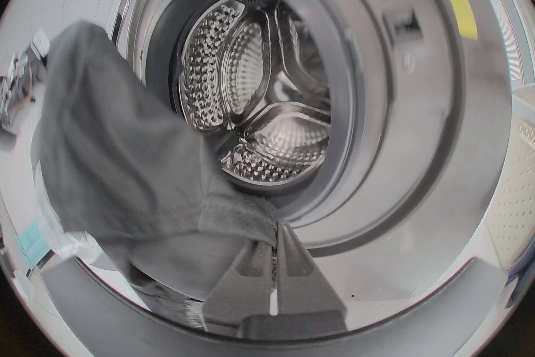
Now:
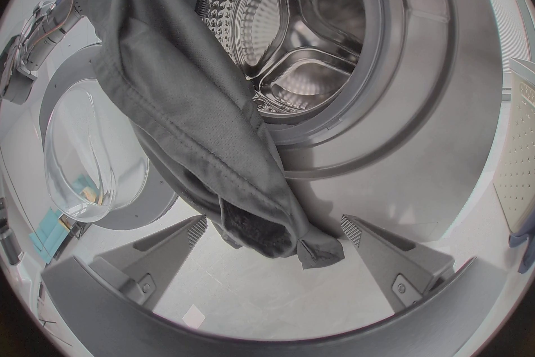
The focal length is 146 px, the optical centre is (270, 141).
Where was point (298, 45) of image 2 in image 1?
[281, 95]
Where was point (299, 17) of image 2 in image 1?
[282, 68]
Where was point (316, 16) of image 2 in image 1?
[299, 68]
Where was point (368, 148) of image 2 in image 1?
[335, 238]
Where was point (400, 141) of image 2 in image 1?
[368, 236]
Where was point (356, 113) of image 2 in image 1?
[320, 211]
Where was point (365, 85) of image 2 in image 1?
[329, 189]
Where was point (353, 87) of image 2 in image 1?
[316, 190]
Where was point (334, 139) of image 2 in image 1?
[300, 227]
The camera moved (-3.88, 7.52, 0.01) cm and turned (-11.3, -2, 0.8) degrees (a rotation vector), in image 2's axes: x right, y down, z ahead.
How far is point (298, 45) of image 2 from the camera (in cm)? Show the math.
In image 1: (281, 95)
Lens distortion: too large to triangulate
Depth ~ 36.9 cm
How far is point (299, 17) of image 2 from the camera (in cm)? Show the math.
In image 1: (282, 68)
Lens distortion: too large to triangulate
Depth ~ 31.9 cm
